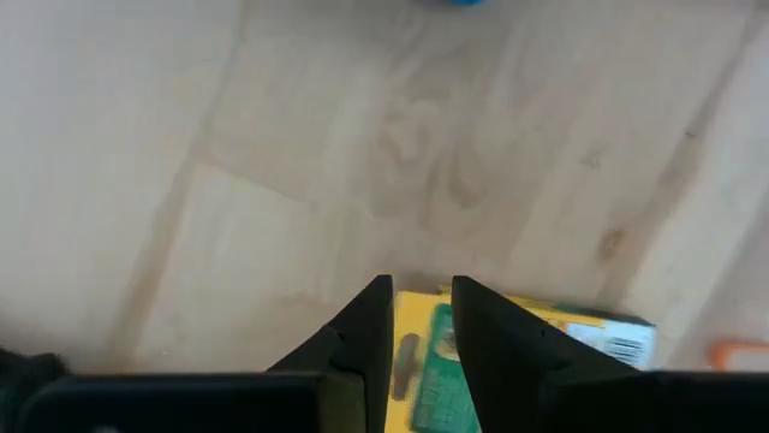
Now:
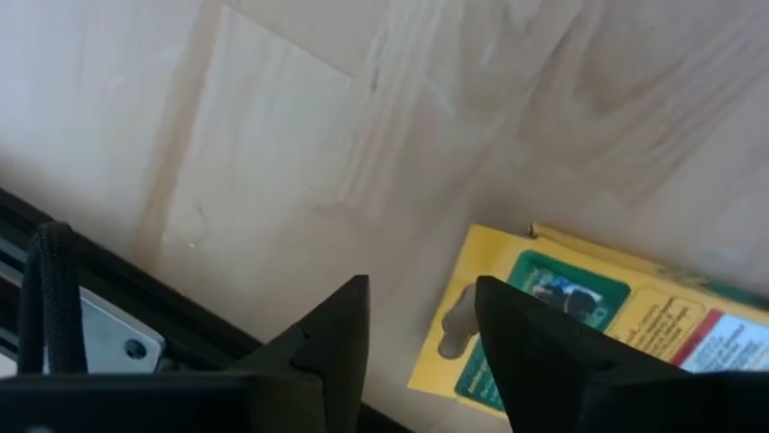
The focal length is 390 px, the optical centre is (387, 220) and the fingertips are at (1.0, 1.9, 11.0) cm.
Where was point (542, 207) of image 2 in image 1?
[443, 271]
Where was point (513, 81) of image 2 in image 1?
[409, 191]
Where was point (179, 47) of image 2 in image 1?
[162, 191]
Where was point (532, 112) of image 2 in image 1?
[425, 209]
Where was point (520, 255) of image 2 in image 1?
[434, 308]
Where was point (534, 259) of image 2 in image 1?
[443, 309]
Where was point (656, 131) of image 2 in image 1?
[501, 213]
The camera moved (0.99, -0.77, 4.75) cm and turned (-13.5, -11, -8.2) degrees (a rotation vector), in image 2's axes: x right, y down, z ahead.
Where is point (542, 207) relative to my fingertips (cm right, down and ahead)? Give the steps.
In image 1: (443, 271)
Lens distortion: small
Without the rotation = (443, 271) rotated by (13.5, 11, 8.2) degrees = (521, 192)
Shift in x = 521 - 542 = -21 px
Pixels from centre = 521 - 387 = 134 px
Depth = (focal length * move right - pixels from centre * move ahead) / shift = (390 * 0.99 - 134 * 4.75) / (-21) = (386.1 - 636.5) / (-21) = -250.4 / (-21) = 11.9 cm
Right of the camera = (x - centre x) * depth / focal length = (542 - 387) * 11.9 / 390 = 4.7 cm
Down from the camera = (y - centre y) * depth / focal length = (207 - 220) * 11.9 / 390 = -0.4 cm
Offset = (right, down, depth) - fingertips = (4.7, -0.4, 11.9) - (1.0, 1.9, 11.0) = (3.7, -2.3, 0.9) cm
Between the fingers? no
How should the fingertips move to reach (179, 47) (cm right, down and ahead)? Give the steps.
In image 1: (162, 191)
Lens distortion: small
Without the rotation = (162, 191) rotated by (13.5, 11, 8.2) degrees = (256, 76)
Shift in x = 256 - 179 = 77 px
Pixels from centre = 256 - 387 = -131 px
Depth = (focal length * move right - pixels from centre * move ahead) / shift = (390 * 0.99 - (-131) * 4.75) / 77 = (386.1 - (-622.25)) / 77 = 1008.35 / 77 = 13.1 cm
Right of the camera = (x - centre x) * depth / focal length = (179 - 387) * 13.1 / 390 = -7.0 cm
Down from the camera = (y - centre y) * depth / focal length = (47 - 220) * 13.1 / 390 = -5.8 cm
Offset = (right, down, depth) - fingertips = (-7.0, -5.8, 13.1) - (1.0, 1.9, 11.0) = (-8.0, -7.7, 2.1) cm
Between the fingers? no
